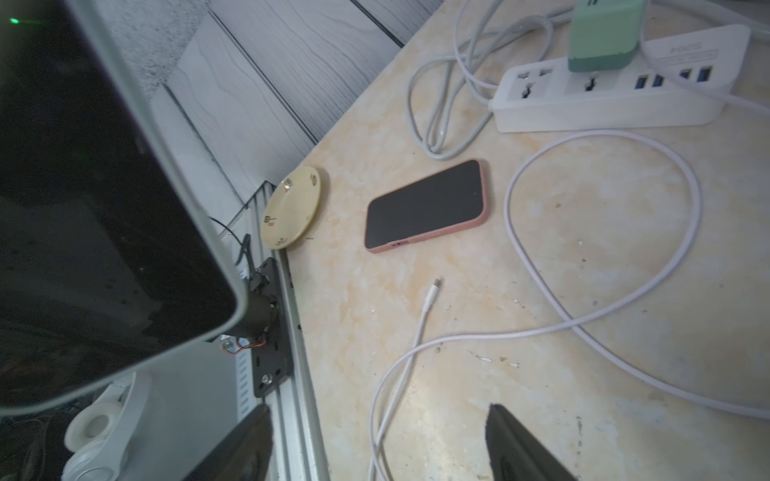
Q1. Does reaching the pink-cased phone mean moving the hand left or right? Reply in plain English.
A1. From the hand's current position, the pink-cased phone is to the right.

Q2. What forward distance along the tool axis separates the fingertips from the pink-cased phone? Reply in plain English.
A2. Along the gripper's pointing direction, the pink-cased phone lies ahead of the fingertips by 18.4 centimeters.

Q3. How far off is the green charger from the fingertips in each gripper direction? Reply in plain English.
A3. To touch the green charger, the robot must shift its gripper 15.7 centimeters to the right, 13.6 centimeters up and 17.6 centimeters forward.

